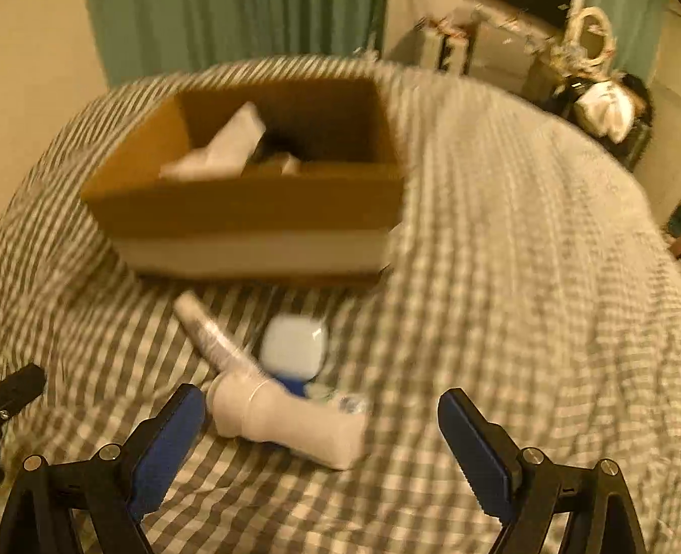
Verify: the point at <253, 548> has smaller depth from the camera than the point at <246, 263>. Yes or no?

Yes

Is the camera closer to the point at <419, 62> than to the point at <463, 241>? Yes or no?

No

Tell me the distance from the viewpoint to the point at <495, 111>. Give it in cm.

Roughly 47.2 centimetres

Let me know the depth of the point at <160, 384>. Give it in cm.

Roughly 19.9 centimetres

